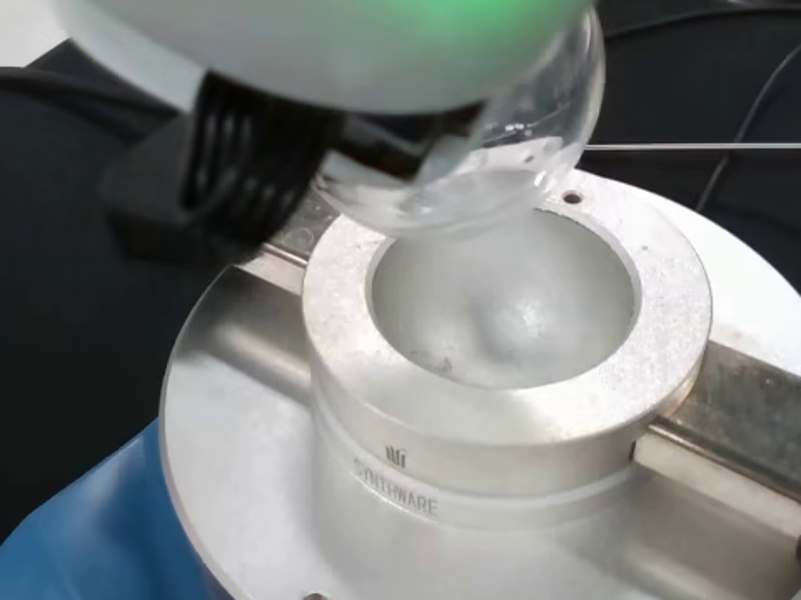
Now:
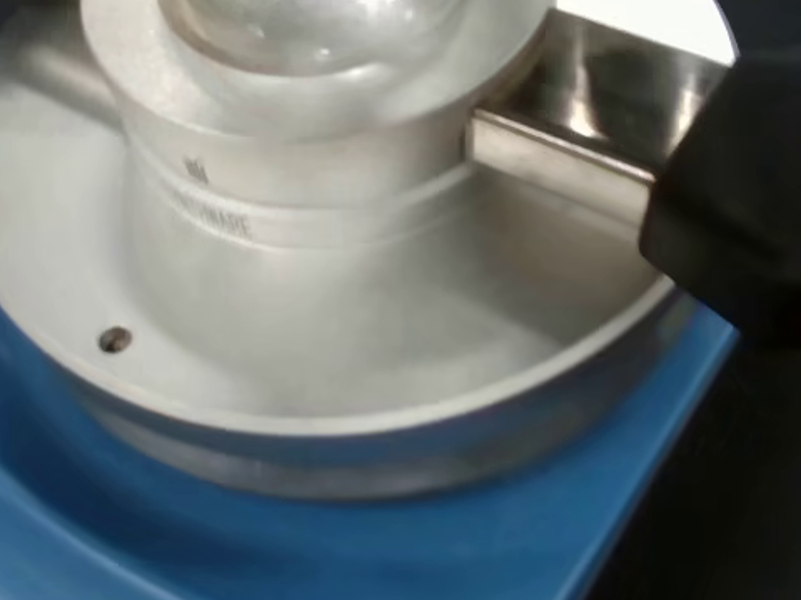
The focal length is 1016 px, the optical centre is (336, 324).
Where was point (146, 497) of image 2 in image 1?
out of view
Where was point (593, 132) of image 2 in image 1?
[753, 454]
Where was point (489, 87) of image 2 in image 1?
[661, 408]
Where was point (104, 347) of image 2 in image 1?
out of view
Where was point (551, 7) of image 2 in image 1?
[708, 340]
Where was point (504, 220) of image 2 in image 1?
[660, 514]
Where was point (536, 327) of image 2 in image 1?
out of view
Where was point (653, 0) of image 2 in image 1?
[772, 322]
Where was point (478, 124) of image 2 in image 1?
[648, 436]
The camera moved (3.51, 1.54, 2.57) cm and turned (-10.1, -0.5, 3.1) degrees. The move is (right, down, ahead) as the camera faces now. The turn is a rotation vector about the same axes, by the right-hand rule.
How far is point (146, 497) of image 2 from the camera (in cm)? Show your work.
In image 1: out of view, so can't triangulate
Estimated depth ~ 18.6 cm
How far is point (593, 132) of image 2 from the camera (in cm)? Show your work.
In image 1: (753, 454)
Lens distortion: small
With the camera's turn undone = (753, 454) rotated by (10.1, 0.5, -3.1) degrees = (763, 251)
Shift in x = 763 - 593 = 170 px
Pixels from centre = 763 - 336 = 427 px
Depth = (focal length * move right - pixels from centre * move ahead) / shift = (1016 * 3.51 - 427 * 2.57) / 170 = (3566.16 - 1097.39) / 170 = 2468.77 / 170 = 14.5 cm
